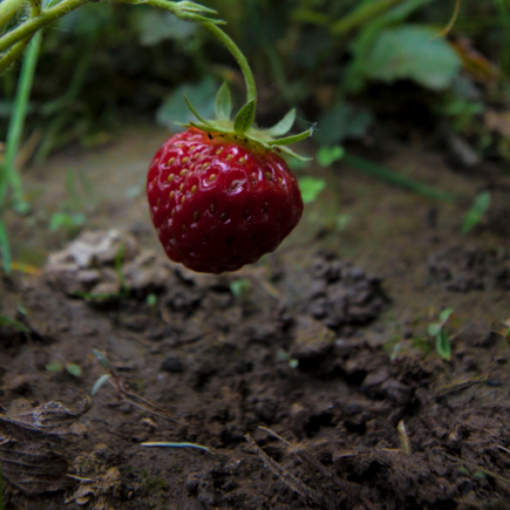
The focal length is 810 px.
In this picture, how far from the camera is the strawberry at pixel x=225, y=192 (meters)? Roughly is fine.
Its depth is about 0.12 m.
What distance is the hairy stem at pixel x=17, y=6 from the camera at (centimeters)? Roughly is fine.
Its depth is about 13 cm.
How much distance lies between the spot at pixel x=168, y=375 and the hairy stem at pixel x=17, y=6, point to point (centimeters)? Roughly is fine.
Estimated: 7 cm.
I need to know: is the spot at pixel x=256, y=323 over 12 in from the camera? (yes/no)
no
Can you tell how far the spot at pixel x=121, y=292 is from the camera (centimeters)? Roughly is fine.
Maybe 17 cm.
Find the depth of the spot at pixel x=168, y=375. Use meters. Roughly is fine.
Close to 0.15 m.
